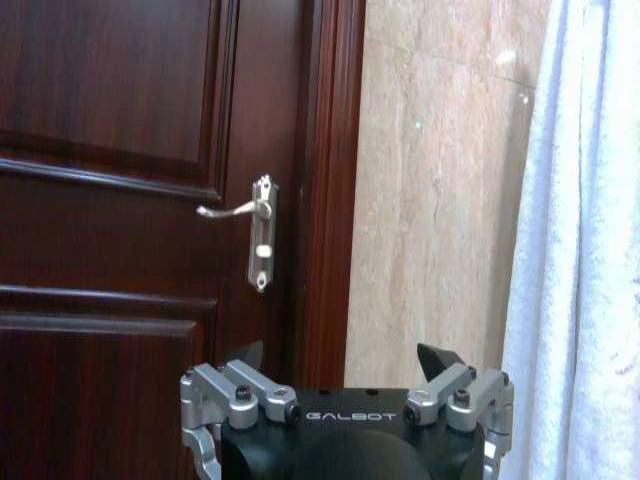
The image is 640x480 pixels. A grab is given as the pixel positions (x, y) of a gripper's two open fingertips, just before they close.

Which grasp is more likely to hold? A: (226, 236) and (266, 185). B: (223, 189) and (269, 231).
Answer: A

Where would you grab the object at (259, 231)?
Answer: [[228, 194], [252, 231]]

